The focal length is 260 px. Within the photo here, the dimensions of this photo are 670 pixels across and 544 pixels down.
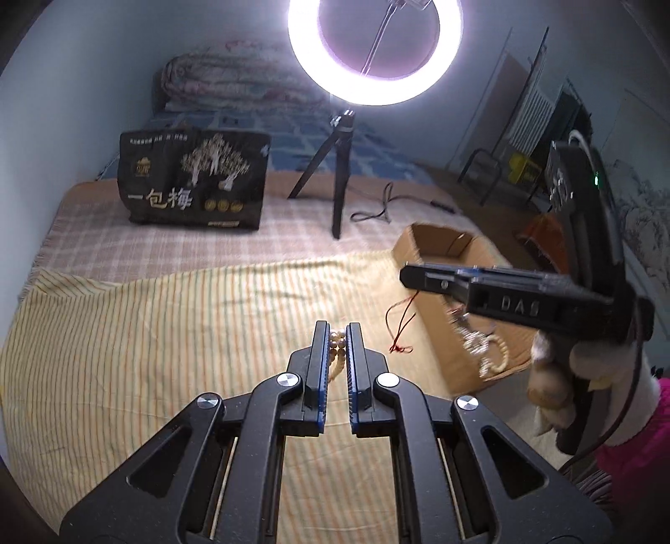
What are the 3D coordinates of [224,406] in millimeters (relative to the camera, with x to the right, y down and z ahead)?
(-34, 43, 65)

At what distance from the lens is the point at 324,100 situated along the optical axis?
96.1 cm

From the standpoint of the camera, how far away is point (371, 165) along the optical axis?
2.395 feet

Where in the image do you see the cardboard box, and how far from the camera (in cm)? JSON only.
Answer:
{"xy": [443, 327], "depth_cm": 28.0}

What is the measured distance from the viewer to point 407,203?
57.8 centimetres

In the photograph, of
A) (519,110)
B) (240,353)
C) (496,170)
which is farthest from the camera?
(496,170)

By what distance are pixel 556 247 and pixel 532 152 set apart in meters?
0.990

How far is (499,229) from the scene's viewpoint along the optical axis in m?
1.534

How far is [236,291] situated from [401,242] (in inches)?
9.70

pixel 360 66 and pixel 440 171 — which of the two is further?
pixel 440 171

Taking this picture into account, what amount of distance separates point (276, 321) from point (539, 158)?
8.557 ft

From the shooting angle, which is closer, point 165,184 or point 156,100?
point 165,184

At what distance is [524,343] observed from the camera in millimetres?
308

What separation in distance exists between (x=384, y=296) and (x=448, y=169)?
2.201 metres

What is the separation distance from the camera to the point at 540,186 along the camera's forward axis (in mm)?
1890

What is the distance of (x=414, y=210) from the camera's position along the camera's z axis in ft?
1.848

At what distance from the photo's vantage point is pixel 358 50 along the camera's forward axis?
9.92 inches

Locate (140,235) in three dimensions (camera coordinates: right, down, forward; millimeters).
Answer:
(-288, -42, 299)
